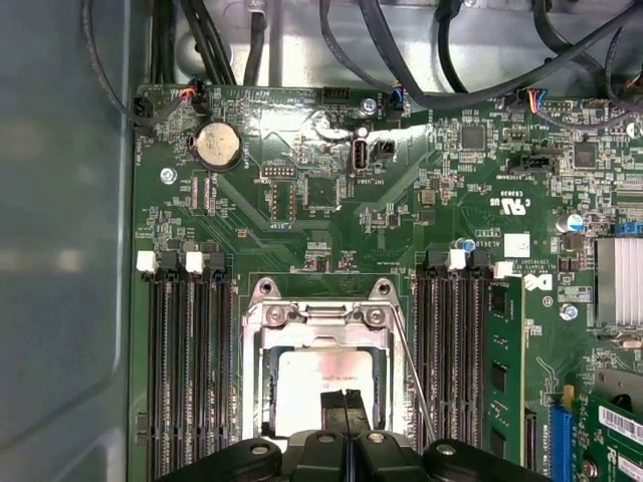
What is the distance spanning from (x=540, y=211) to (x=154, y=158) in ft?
0.62

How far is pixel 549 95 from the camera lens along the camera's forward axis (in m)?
0.21

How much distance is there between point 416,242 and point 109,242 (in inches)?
5.44

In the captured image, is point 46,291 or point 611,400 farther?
point 611,400

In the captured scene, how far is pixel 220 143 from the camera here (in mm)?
182

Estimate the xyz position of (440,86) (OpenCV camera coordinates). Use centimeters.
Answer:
(6.3, -8.3, 20.7)

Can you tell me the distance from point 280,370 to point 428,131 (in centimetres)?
13.3

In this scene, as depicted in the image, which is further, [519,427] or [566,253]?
[566,253]

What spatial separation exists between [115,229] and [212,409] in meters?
0.09

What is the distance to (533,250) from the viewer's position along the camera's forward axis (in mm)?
195

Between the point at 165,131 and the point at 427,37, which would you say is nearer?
the point at 165,131

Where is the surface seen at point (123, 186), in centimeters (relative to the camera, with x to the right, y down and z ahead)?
(-8.9, -2.7, 17.9)

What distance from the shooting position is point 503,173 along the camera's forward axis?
0.20 m

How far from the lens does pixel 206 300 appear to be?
0.18m

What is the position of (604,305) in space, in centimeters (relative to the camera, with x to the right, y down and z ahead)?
(13.8, 2.9, 19.1)

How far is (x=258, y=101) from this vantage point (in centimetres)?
19.0

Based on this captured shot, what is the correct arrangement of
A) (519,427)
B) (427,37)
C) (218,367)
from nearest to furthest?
(519,427) < (218,367) < (427,37)

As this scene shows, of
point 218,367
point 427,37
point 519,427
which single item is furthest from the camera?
point 427,37

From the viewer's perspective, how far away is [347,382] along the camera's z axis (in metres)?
0.18

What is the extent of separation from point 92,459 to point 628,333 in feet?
0.82

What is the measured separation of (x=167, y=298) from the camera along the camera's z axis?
7.17 inches

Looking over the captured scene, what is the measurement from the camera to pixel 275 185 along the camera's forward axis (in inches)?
7.45

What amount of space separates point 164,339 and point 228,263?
0.04 m
